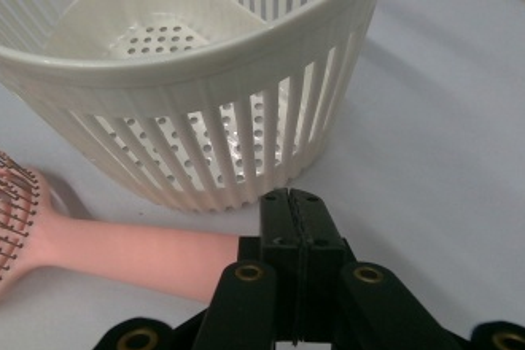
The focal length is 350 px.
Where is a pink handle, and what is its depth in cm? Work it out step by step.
Position in the image: (139, 255)
Opposite edges: (122, 280), (130, 225)
Size in the image = √((130 − 122)² + (280 − 225)²) = 56 px
Real size ≈ 2.2 cm
Depth = focal length × real size / size in the image = 350 × 2.2 / 56 = 13.8 cm
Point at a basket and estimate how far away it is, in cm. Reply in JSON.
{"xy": [180, 96], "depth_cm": 7.9}
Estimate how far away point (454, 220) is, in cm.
15.5
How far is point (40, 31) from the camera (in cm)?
16.3
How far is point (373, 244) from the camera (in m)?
0.153
